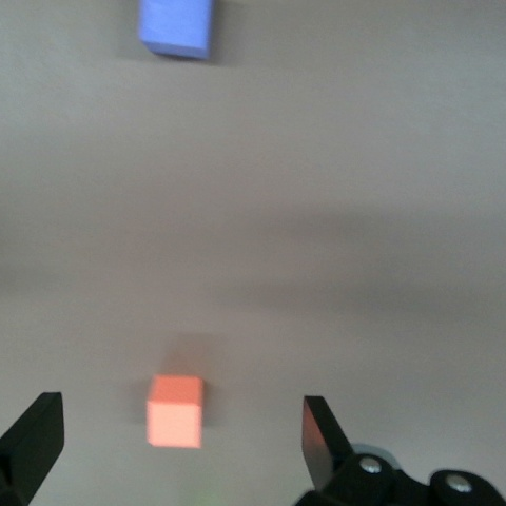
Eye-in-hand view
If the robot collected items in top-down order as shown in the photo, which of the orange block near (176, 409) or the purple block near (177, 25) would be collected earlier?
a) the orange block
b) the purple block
b
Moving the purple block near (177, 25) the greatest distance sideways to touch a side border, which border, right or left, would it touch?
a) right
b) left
a
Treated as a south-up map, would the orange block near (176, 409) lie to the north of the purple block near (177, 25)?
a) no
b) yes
b
